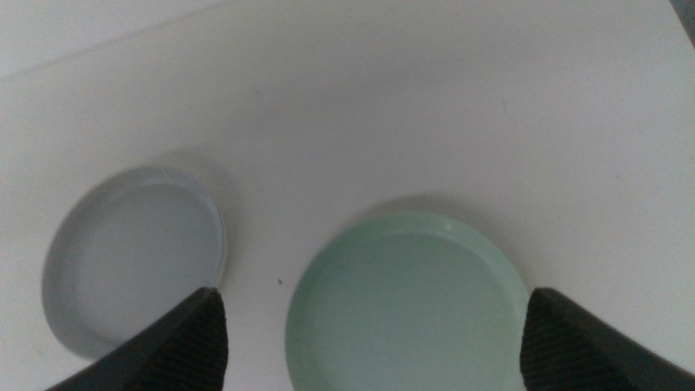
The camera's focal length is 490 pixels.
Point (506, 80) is 0.0 inches above the table.
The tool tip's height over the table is 10.2 inches.
